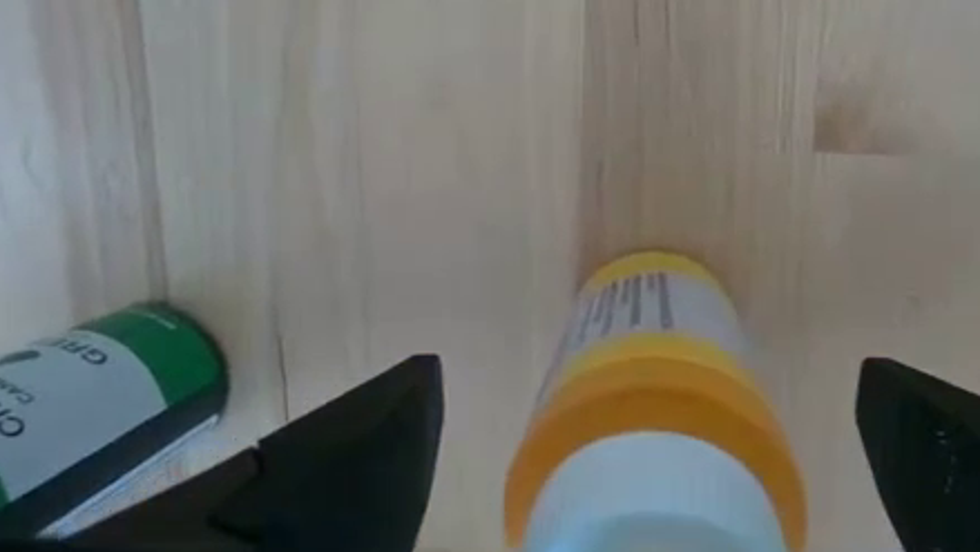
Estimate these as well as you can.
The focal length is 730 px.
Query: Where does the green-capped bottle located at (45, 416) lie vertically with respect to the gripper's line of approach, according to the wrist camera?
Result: down by 1 cm
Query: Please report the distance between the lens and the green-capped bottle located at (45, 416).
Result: 12 cm
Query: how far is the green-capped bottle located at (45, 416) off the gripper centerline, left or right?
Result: left by 10 cm
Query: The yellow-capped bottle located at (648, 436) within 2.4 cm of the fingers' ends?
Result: nope
